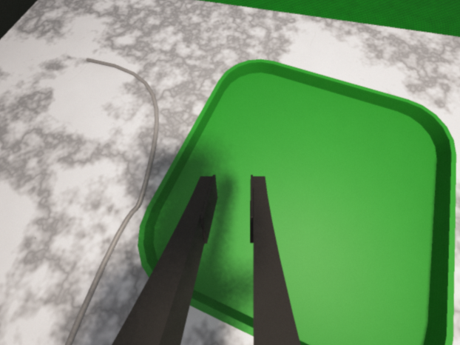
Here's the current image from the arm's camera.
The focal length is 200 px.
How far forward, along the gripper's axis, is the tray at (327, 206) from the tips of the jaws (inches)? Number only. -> 2.3
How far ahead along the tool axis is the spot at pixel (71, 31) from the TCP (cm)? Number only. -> 25.0
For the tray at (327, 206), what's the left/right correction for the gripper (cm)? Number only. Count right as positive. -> +8.0
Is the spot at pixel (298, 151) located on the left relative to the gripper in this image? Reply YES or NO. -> NO.
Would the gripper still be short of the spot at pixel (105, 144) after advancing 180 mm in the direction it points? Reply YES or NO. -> NO.
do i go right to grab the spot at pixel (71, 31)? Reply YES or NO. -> NO.
